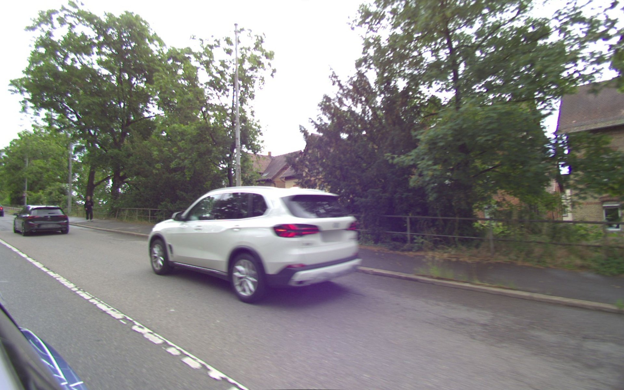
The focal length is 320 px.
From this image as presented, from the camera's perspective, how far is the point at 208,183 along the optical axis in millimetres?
20835

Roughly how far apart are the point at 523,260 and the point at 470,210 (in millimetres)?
1487

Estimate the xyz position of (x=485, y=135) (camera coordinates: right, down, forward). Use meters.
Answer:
(3.60, -1.16, 6.54)

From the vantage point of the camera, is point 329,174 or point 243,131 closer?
point 329,174

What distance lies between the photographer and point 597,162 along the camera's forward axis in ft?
22.8

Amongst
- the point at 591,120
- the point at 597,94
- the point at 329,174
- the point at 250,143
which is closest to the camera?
the point at 597,94

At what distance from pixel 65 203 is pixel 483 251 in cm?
3933

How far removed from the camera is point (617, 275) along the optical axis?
574cm

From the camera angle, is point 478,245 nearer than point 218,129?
Yes

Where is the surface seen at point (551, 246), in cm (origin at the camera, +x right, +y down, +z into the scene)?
(504, 106, 669)

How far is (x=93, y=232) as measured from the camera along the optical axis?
19119 millimetres

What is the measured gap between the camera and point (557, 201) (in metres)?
9.40

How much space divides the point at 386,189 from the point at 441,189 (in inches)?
79.3

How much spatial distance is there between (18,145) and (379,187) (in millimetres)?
71193

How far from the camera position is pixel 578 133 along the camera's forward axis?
7.76 meters

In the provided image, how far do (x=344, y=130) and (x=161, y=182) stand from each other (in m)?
12.8

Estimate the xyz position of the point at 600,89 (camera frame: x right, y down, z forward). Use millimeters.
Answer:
(5058, -1748, 5589)

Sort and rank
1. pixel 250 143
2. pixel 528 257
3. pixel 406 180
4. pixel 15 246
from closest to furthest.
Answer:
pixel 528 257 → pixel 406 180 → pixel 15 246 → pixel 250 143

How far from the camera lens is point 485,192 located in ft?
25.7

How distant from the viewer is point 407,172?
9.65 metres

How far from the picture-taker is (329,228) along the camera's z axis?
155 inches

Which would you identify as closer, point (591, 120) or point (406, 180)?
point (406, 180)

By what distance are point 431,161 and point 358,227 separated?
396 cm
